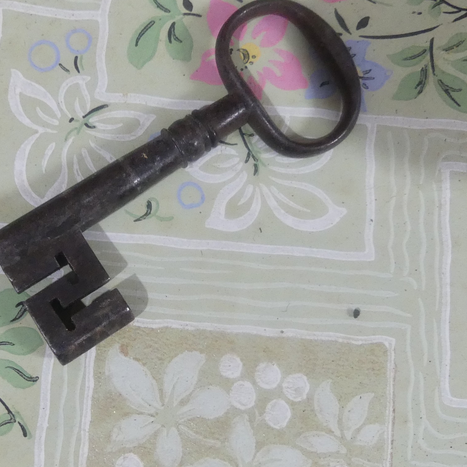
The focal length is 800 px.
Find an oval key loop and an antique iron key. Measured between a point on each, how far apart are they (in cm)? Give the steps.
Oval key loop: pixel (326, 56), depth ≈ 21.0 cm
Antique iron key: pixel (142, 172), depth ≈ 19.9 cm
Difference across the image ≈ 5.8 cm
Depth difference = 21.0 - 19.9 = 1.1 cm
Total distance = √(difference across the image² + depth difference²) = √(5.8² + 1.1²) = 5.9 cm
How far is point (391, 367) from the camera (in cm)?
21.5
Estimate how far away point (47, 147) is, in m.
0.22
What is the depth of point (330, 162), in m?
0.22
